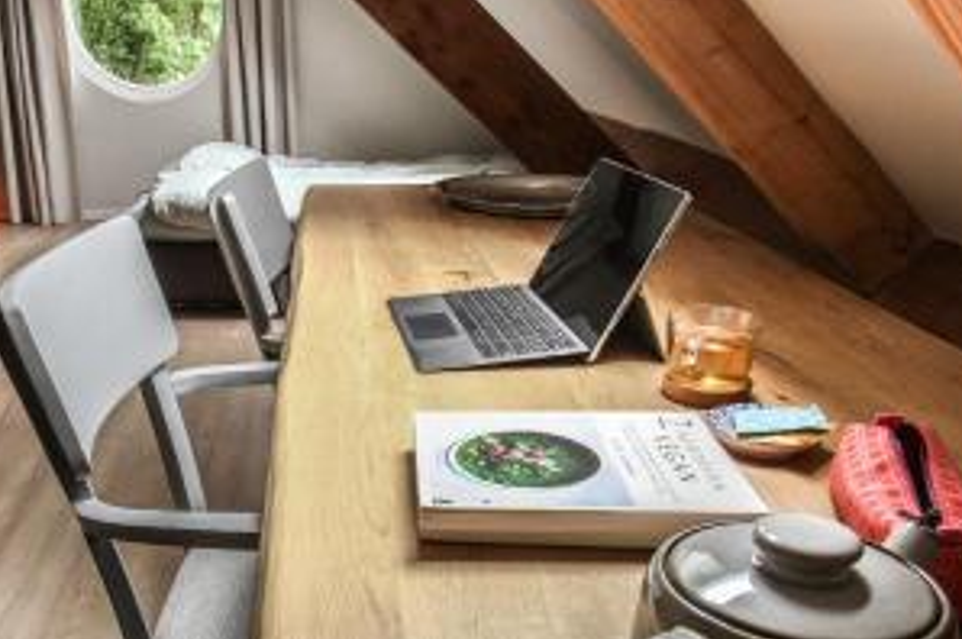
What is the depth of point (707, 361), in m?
1.15
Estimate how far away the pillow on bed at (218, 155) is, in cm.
448.0
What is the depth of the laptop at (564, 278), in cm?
135.8
